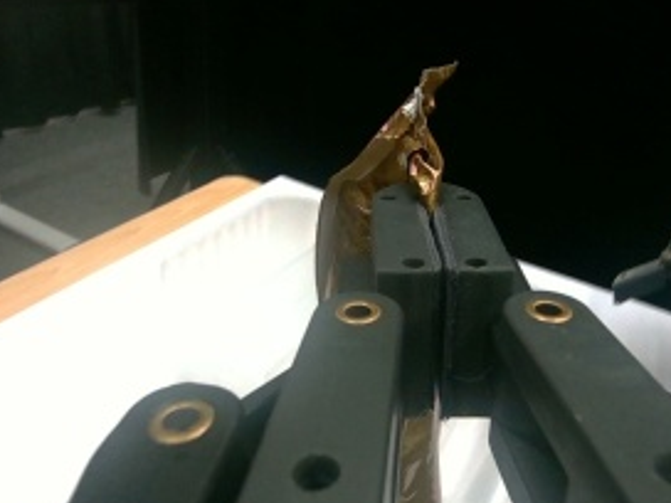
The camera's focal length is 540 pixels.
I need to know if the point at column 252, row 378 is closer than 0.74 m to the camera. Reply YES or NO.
YES
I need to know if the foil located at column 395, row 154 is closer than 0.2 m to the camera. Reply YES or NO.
YES
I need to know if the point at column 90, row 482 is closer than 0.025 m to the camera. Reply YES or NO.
NO
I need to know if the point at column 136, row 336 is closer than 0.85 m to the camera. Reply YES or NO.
YES
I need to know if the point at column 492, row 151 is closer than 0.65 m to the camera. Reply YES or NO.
NO
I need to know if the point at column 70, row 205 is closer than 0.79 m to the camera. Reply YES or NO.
NO
